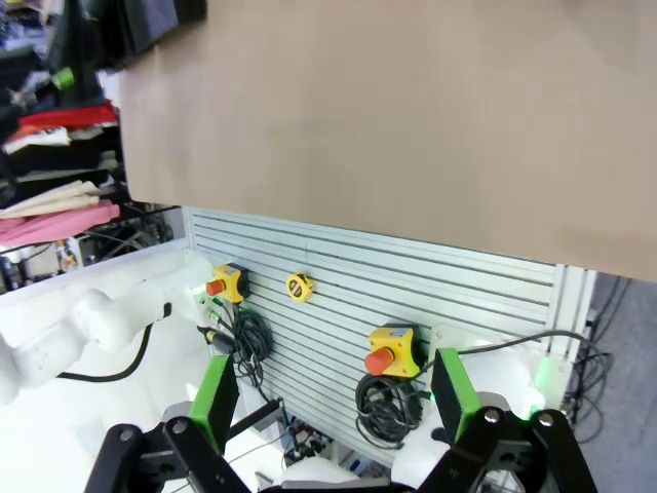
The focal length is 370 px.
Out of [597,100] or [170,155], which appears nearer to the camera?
[597,100]

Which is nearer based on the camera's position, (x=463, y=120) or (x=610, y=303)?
(x=463, y=120)

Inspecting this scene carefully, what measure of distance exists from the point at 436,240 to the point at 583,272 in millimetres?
222

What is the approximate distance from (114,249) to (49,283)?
172.0cm

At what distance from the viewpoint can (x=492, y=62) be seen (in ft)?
1.023

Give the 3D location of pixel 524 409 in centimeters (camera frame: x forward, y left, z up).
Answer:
(48.3, -30.0, -23.6)

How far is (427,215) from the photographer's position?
1.358 ft

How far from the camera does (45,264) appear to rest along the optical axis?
2.699 meters

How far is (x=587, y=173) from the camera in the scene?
283mm

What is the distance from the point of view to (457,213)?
389 millimetres

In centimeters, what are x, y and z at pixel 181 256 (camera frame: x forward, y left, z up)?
(207.3, 85.7, -0.9)

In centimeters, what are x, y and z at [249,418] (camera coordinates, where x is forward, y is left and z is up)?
(70.9, 16.0, -33.7)

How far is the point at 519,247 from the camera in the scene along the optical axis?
0.351 m

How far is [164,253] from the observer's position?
2029 mm

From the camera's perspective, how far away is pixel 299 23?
0.447 metres

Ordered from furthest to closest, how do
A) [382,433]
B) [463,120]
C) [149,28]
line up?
[382,433]
[149,28]
[463,120]

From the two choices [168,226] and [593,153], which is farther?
[168,226]

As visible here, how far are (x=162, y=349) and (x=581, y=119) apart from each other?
2.024 meters

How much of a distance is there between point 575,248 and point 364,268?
1.330 feet

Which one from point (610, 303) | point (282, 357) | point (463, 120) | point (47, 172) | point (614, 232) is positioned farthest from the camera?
point (47, 172)

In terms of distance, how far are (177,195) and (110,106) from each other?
1.292 meters

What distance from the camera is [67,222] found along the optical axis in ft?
5.043

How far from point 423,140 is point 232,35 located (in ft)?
1.268
